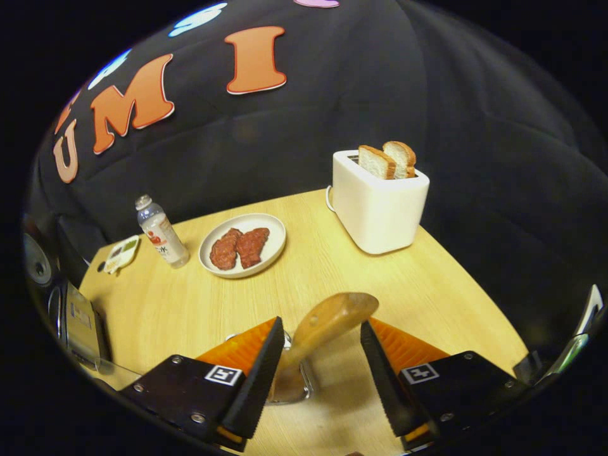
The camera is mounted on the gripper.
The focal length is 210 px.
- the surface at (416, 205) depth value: 30.3 cm
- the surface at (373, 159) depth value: 31.8 cm
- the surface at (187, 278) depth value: 38.5 cm
